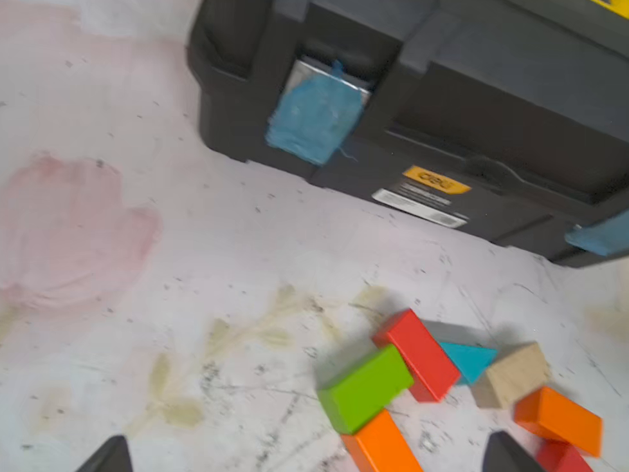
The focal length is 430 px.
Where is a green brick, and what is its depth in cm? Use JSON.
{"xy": [375, 380], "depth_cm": 30.3}
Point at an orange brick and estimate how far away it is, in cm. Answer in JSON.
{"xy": [388, 463], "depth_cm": 28.5}
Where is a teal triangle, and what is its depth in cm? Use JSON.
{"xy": [469, 357], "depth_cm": 33.2}
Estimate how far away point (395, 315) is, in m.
0.346
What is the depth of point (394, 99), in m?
0.248
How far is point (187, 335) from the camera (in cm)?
30.4
